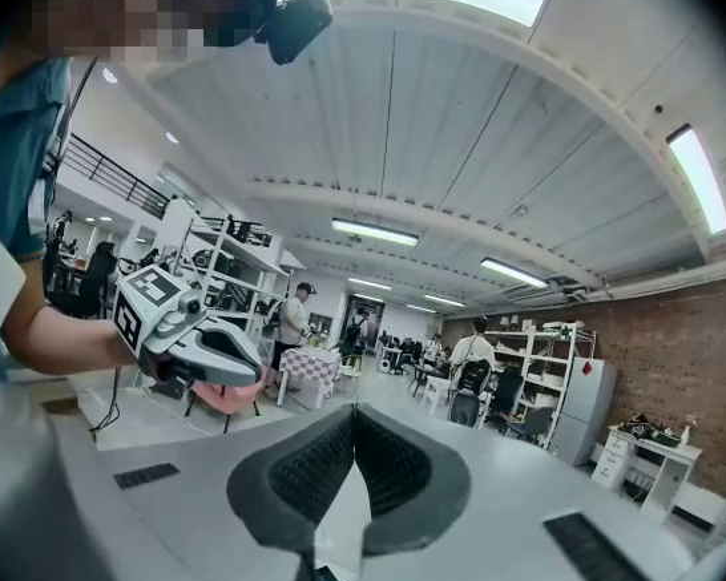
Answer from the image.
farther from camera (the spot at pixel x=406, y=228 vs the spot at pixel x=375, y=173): The spot at pixel x=406, y=228.
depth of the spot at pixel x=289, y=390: 3.89 metres.
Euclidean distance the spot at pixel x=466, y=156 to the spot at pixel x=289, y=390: 5.09 metres.
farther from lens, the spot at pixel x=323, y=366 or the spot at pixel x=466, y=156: The spot at pixel x=323, y=366.
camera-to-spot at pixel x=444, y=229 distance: 3.33 metres.
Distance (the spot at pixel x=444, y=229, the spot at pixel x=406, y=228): 0.93 metres.
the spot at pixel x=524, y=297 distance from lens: 4.85 metres.
